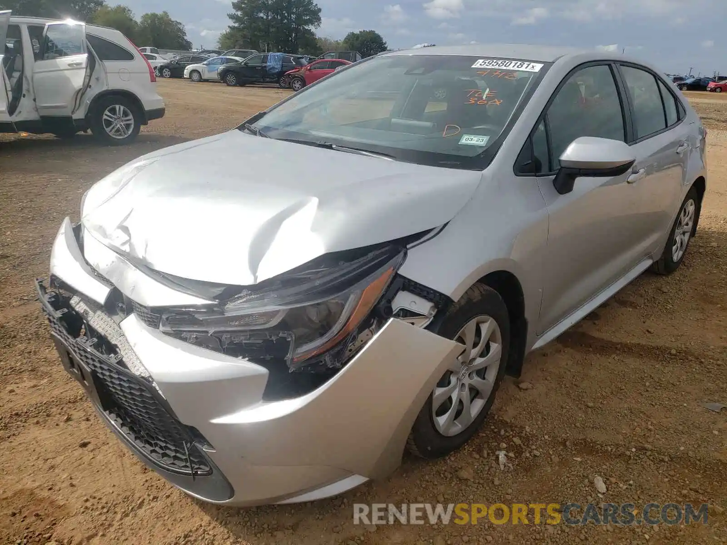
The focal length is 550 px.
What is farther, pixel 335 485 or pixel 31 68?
pixel 31 68

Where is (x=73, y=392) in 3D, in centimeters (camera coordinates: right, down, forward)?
(-144, 59, 272)

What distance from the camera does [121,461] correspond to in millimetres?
2309

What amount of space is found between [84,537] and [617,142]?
2.65 m

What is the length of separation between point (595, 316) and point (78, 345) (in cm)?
311

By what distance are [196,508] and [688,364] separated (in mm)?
2756

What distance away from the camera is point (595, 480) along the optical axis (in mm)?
2262

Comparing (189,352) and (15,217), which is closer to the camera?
(189,352)

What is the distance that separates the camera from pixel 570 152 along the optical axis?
7.71 feet

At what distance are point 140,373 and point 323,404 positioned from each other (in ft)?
1.92

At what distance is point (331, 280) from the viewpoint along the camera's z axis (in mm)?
1726

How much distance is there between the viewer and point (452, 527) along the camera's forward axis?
2047mm

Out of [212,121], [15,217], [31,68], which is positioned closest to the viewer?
[15,217]

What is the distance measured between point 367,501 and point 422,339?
763 mm

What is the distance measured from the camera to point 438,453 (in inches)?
87.0

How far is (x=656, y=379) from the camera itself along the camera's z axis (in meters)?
3.01

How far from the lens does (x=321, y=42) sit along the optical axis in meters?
74.2

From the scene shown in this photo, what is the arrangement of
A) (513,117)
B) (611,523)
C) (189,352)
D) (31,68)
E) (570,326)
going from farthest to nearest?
(31,68) → (570,326) → (513,117) → (611,523) → (189,352)

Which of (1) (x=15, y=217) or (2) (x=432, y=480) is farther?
(1) (x=15, y=217)

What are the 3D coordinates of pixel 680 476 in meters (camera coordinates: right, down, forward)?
(1.33, 0.86, 2.30)

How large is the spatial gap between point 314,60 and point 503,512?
82.4 feet

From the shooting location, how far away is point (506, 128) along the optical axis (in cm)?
244

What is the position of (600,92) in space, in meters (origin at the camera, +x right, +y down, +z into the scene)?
(1.33, -1.01, 3.07)
